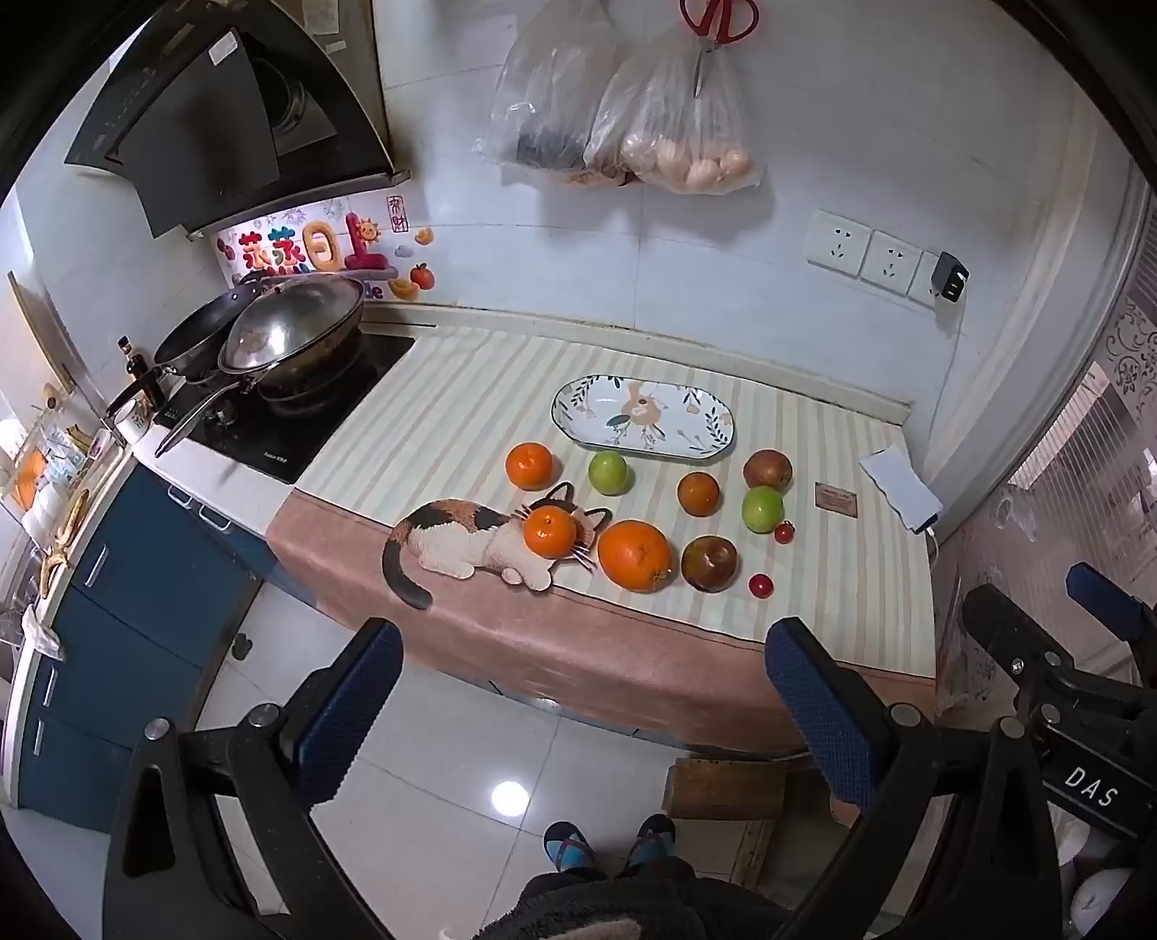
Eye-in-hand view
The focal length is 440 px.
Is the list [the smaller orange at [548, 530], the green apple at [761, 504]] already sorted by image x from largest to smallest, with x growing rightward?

No.

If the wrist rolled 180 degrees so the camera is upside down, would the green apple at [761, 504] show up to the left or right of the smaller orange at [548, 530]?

Left.

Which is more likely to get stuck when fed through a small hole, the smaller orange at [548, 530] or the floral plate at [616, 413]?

The floral plate.

